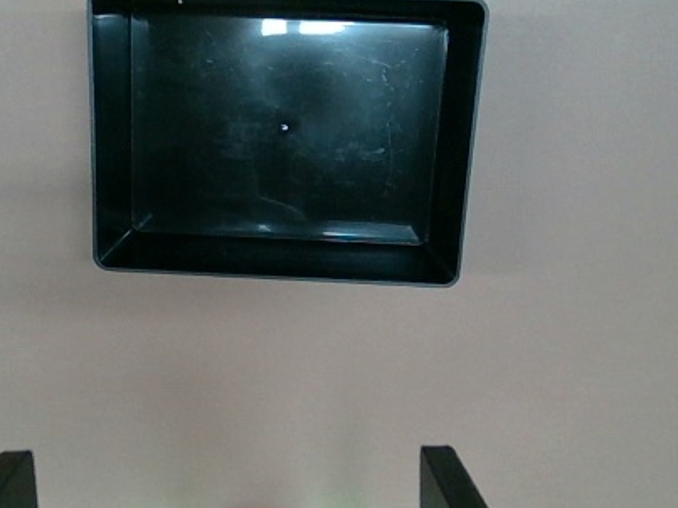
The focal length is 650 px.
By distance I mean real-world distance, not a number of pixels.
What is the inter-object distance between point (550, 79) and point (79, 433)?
24.46 inches

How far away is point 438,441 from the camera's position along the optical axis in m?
0.74

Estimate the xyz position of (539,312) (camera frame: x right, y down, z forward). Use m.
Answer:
(0.205, 0.059, 0.700)

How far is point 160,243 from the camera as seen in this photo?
24.65 inches

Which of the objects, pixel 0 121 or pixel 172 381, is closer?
pixel 0 121

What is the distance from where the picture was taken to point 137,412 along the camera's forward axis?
0.71 meters

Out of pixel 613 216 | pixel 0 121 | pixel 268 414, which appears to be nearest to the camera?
pixel 0 121

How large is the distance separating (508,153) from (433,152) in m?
0.07

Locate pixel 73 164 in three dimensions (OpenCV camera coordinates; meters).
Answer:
(-0.269, -0.091, 0.632)

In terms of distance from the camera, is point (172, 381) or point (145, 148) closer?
point (145, 148)

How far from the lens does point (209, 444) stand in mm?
728

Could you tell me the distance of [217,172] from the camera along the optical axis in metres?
0.64

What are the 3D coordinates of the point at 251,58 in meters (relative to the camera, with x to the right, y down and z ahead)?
(-0.084, -0.188, 0.613)

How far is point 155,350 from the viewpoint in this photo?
0.69 m

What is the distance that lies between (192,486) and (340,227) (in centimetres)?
34.7

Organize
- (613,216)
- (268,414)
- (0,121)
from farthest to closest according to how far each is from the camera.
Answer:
(268,414), (613,216), (0,121)

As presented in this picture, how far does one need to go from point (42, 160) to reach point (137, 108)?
4.43 inches

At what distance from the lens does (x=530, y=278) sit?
27.12 inches

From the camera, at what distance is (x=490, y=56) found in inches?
24.57

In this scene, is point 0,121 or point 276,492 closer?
point 0,121

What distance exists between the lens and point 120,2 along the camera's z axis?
546 millimetres

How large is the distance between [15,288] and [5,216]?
0.262 feet

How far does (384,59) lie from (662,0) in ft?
0.84
